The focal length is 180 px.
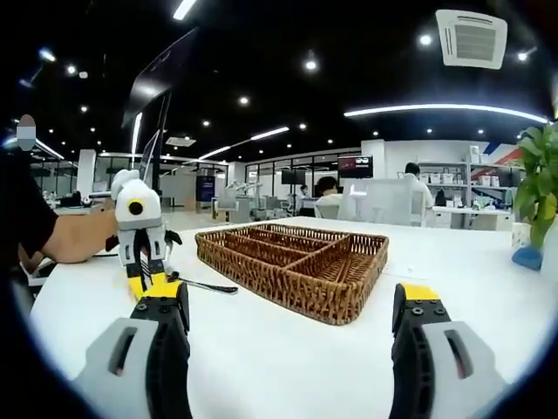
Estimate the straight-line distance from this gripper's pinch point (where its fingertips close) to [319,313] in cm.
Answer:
9.4

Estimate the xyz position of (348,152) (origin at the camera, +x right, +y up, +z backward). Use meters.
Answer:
(1.792, 1.532, -5.164)

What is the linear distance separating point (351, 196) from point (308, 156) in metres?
4.613

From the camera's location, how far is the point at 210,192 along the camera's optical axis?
520.6cm

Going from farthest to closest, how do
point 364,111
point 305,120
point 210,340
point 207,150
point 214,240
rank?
point 207,150
point 305,120
point 364,111
point 214,240
point 210,340

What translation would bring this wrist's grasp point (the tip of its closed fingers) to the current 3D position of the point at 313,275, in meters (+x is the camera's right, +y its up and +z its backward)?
(0.030, -0.062, -0.156)

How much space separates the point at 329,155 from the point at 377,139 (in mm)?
1570

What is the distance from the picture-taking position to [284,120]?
4096 mm

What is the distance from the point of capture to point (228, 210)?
14.790 feet

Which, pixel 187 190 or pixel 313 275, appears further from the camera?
pixel 187 190

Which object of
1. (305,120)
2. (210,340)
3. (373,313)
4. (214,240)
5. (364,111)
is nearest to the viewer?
(210,340)

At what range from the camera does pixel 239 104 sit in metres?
3.375

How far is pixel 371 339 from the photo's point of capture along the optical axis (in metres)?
0.142

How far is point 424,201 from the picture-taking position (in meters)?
1.852

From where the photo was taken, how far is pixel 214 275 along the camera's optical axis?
30.2cm

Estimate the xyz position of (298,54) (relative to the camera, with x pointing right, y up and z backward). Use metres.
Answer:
(0.146, 2.123, -1.989)

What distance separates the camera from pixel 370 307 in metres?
0.205

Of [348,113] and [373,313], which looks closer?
[373,313]

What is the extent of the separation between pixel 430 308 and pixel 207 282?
30.9cm

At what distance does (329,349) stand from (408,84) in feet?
11.240

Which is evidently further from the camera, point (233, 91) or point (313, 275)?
point (233, 91)

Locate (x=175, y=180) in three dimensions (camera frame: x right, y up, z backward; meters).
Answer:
(-3.604, 0.745, -5.069)

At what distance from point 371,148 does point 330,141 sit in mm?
1252

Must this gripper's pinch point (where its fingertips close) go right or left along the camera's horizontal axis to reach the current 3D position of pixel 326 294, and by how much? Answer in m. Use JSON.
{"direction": "right", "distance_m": 0.030}

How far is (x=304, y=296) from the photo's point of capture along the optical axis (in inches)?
7.69

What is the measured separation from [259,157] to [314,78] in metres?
3.321

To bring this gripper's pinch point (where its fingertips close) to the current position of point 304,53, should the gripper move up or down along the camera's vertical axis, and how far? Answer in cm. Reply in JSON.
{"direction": "up", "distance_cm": 217.6}
